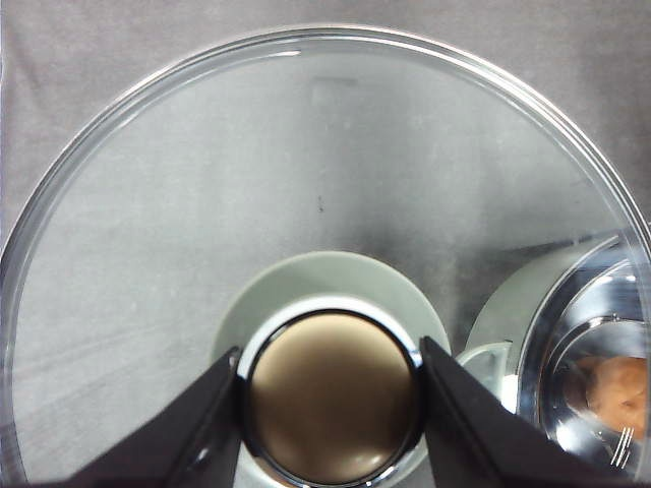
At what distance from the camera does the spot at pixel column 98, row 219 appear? approx. 445 millimeters
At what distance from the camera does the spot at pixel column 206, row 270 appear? approx. 430 millimeters
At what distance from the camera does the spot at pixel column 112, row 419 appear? approx. 406 millimeters
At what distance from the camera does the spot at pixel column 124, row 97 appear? approx. 160 millimeters
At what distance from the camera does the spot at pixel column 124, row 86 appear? approx. 478 millimeters
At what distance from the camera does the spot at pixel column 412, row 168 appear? approx. 445 millimeters
